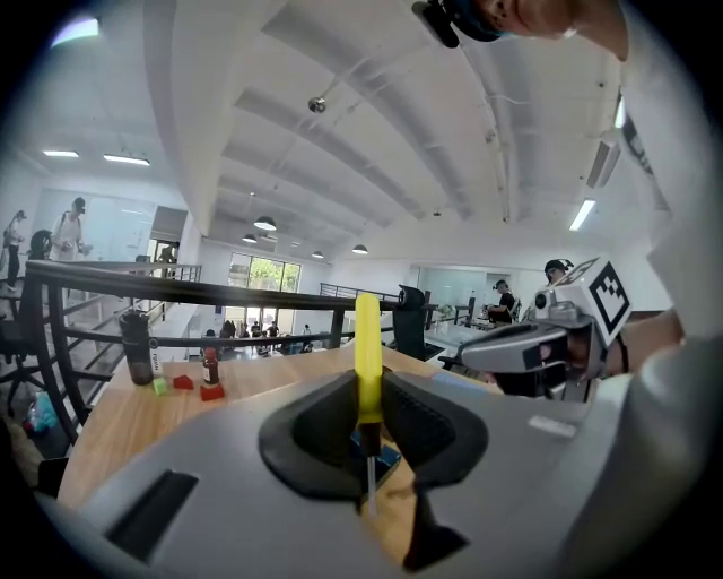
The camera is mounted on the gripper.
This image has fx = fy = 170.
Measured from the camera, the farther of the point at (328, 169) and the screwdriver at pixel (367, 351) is the point at (328, 169).
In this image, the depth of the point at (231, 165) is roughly 3.0 meters.
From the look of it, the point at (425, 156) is 2.5 meters from the camera.
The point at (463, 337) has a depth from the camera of 1.4 meters.
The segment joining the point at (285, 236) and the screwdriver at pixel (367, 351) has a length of 6.8 meters.
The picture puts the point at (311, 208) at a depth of 5.1 meters.
